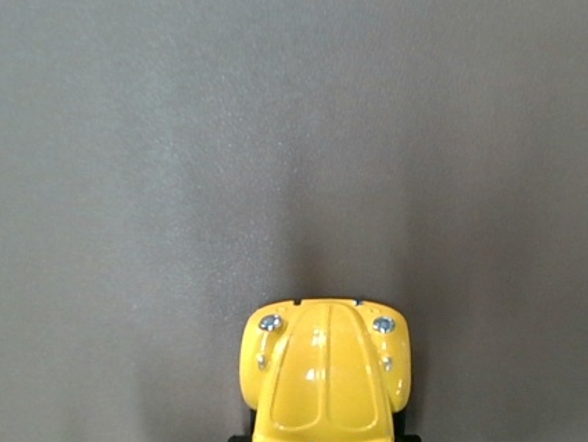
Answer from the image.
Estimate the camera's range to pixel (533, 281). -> 152 mm
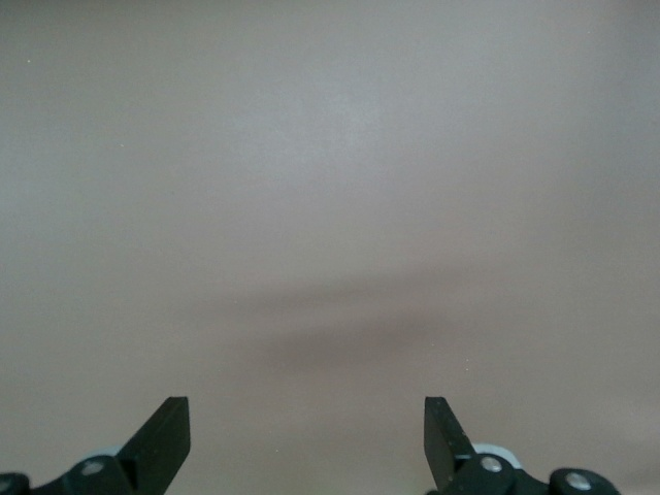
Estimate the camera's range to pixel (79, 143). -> 577 mm
